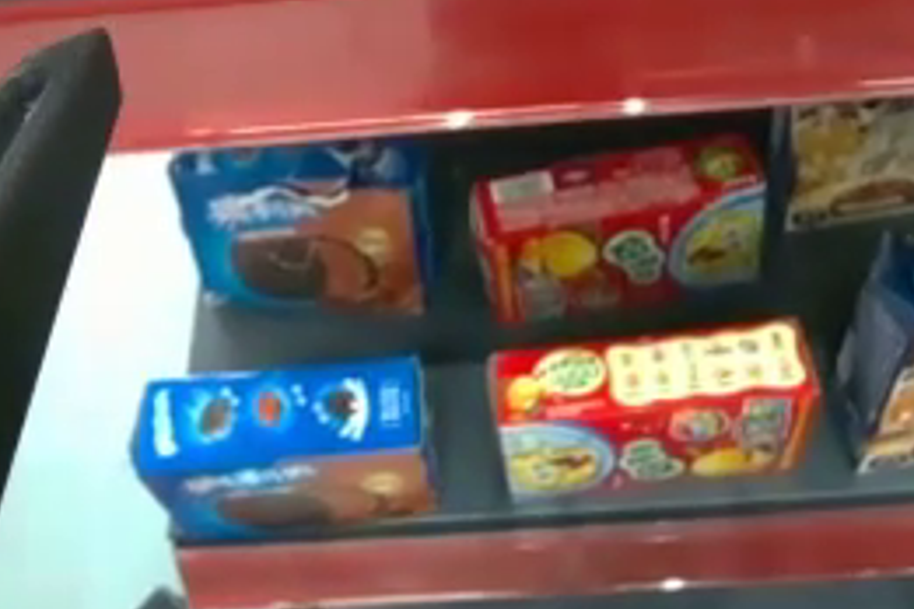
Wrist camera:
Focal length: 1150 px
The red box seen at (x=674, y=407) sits 0.511 metres from the camera.
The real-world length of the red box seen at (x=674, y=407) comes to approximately 0.143 metres.
